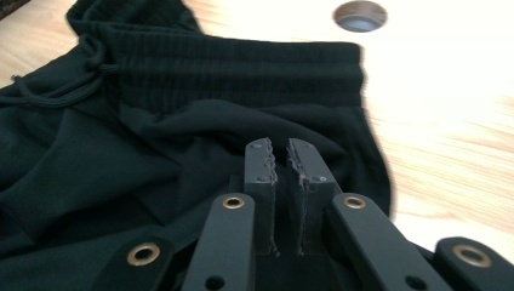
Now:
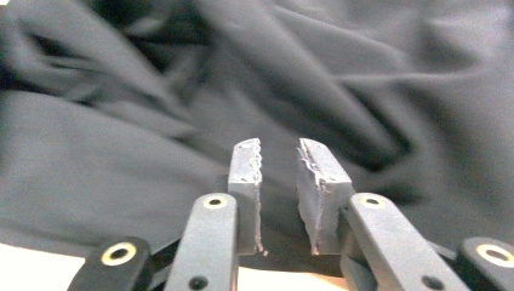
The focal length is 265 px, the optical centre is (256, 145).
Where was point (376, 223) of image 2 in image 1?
on the gripper
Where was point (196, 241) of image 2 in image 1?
on the gripper
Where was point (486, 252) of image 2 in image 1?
on the gripper
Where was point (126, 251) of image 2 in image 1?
on the gripper
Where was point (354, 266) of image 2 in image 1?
on the gripper
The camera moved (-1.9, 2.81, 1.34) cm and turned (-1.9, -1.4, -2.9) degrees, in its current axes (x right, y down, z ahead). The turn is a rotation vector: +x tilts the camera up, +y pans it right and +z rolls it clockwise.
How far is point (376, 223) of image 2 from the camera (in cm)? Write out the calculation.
Match in image 1: it moves with the camera, so can't triangulate
Estimated depth ≈ 6.3 cm
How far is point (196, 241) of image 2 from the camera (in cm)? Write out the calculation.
Match in image 1: it moves with the camera, so can't triangulate
Estimated depth ≈ 5.6 cm
